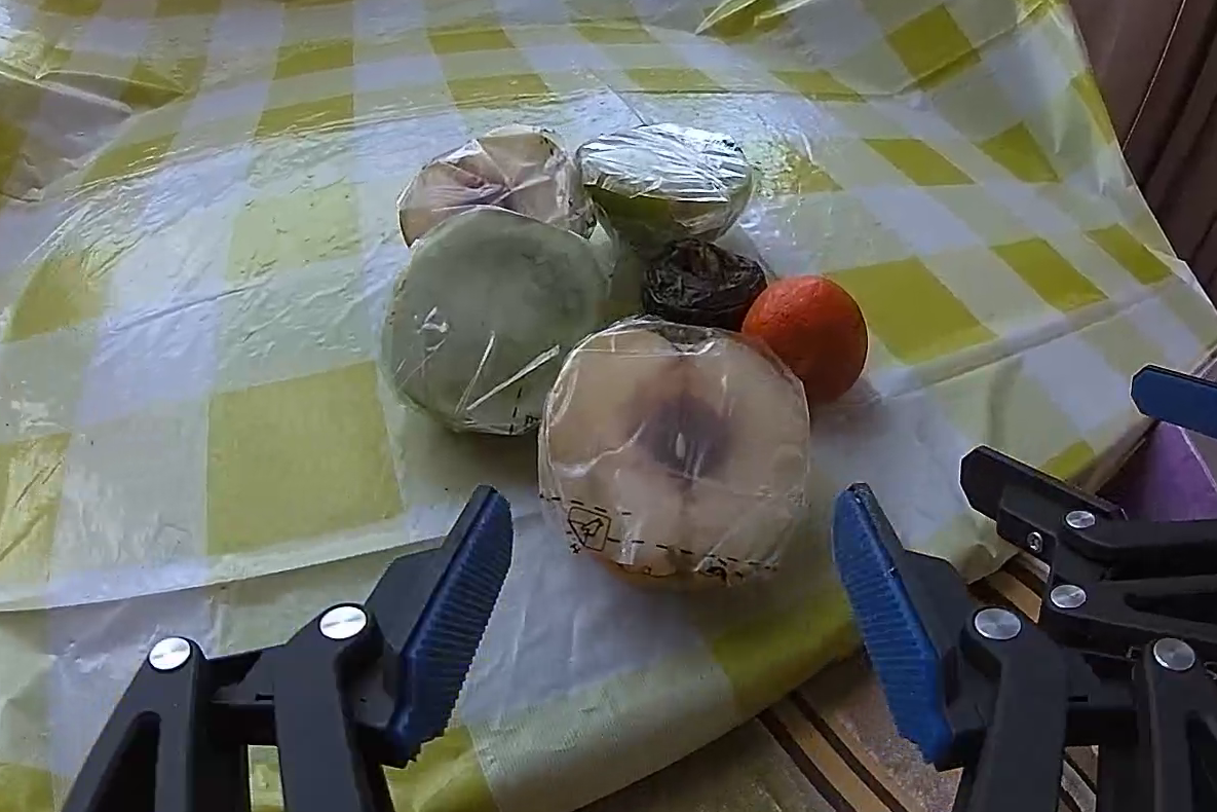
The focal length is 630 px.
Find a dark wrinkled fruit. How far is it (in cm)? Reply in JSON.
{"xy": [698, 284], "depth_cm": 19.8}
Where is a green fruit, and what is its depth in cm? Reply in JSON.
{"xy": [498, 293], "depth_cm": 15.9}
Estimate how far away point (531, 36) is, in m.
0.416
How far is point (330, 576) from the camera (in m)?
0.127
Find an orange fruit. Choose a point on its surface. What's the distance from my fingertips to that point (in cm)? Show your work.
Where the fingertips would meet: at (675, 506), depth ≈ 13.1 cm
Orange fruit: at (806, 321), depth ≈ 17.4 cm
Forward = object depth − fingertip depth = 17.4 − 13.1 = 4.3 cm
Right of the fingertips ≈ 3.6 cm
Down from the fingertips ≈ -4.0 cm
Distance = √(forward² + right² + down²) = √(4.3² + 3.6² + (-4.0)²) = 6.9 cm
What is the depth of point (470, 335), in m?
0.152
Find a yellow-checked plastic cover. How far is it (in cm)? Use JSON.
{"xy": [201, 371], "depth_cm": 16.0}
